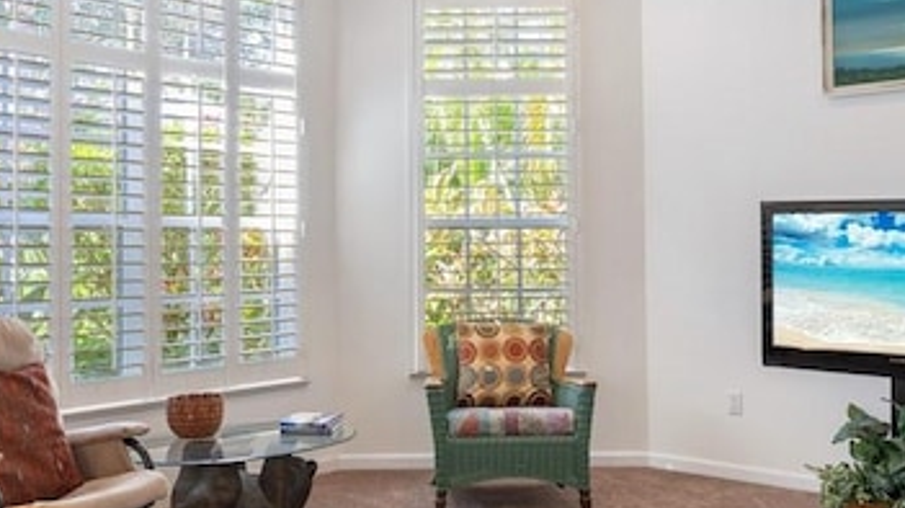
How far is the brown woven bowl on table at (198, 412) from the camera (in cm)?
390.8
